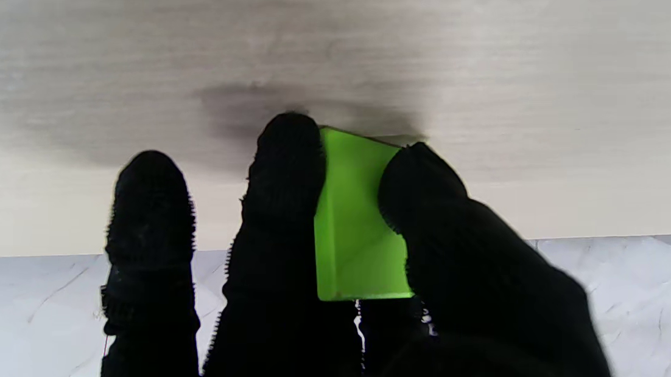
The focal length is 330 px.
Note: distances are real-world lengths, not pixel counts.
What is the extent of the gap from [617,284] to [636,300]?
0.097ft

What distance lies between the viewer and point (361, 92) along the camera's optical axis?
0.262 feet

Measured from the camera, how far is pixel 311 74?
72mm

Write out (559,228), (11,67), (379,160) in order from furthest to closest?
1. (559,228)
2. (379,160)
3. (11,67)

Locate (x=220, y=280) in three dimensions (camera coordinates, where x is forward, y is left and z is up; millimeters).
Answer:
(345, 123, -99)

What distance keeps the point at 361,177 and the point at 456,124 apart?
3.2cm

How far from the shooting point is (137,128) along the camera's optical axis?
0.284 ft

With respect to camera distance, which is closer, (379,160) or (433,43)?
(433,43)

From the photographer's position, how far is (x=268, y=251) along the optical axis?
8.1 cm

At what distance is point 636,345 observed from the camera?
0.398 m

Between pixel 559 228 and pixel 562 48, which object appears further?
pixel 559 228

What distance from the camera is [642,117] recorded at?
10.3 cm

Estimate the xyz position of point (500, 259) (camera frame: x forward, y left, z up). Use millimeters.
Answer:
(62, -30, -13)

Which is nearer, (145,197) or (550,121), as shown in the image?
(145,197)

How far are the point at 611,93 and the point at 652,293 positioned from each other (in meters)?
0.481

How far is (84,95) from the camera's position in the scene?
0.233 ft

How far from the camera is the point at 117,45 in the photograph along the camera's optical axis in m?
0.058

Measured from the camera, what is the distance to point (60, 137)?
87 millimetres

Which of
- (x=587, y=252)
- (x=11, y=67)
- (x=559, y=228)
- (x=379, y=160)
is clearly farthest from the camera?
(x=587, y=252)

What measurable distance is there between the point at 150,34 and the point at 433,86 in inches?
2.35

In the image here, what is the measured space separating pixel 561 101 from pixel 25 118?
0.136 meters

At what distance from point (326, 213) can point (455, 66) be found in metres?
0.045

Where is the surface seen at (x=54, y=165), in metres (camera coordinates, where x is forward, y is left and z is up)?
(0.104, 0.094, 0.008)
